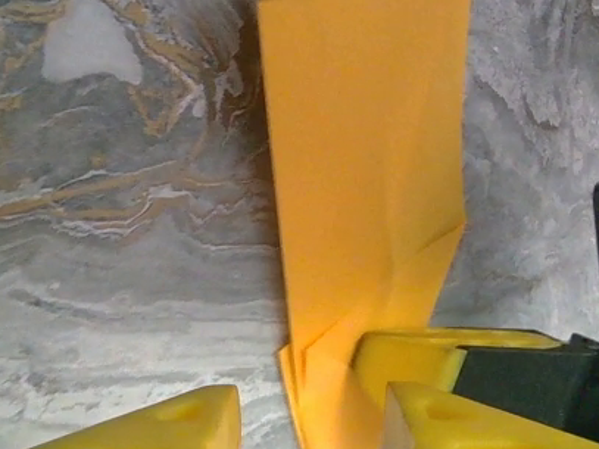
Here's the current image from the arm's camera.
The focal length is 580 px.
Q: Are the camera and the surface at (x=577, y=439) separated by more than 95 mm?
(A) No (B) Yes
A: A
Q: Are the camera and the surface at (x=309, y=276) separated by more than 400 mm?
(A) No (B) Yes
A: A
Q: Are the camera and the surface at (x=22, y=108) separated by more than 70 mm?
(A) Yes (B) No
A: A
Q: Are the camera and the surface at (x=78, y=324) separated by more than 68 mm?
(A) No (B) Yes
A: B
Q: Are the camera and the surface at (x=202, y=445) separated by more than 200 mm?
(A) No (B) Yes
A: A
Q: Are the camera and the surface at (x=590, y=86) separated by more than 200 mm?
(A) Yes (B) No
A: A
